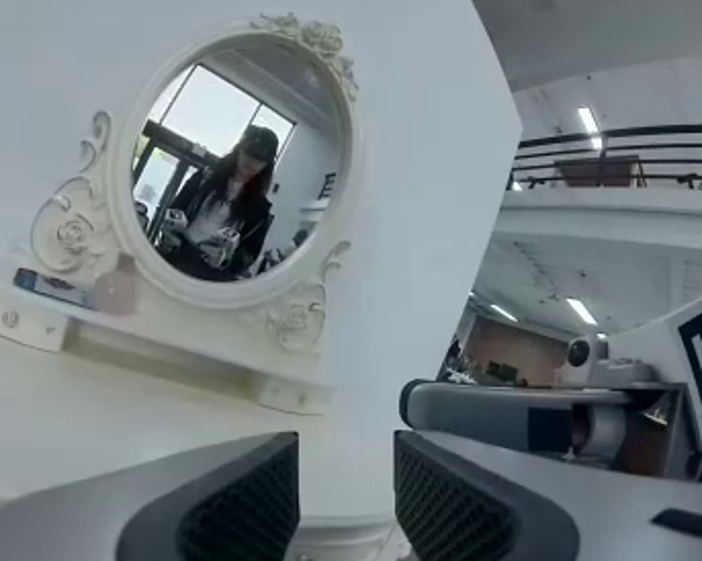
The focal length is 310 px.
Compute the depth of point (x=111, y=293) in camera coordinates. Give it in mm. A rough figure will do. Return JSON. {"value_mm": 461}
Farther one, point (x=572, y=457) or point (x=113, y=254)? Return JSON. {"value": "point (x=113, y=254)"}
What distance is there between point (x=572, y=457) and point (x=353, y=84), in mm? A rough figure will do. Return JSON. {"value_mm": 796}
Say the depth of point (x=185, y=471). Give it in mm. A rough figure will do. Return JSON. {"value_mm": 73}
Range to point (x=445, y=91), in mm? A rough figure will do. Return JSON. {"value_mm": 873}
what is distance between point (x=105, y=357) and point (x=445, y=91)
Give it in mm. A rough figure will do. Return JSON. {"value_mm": 1126}
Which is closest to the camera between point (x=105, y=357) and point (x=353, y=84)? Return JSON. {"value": "point (x=105, y=357)"}
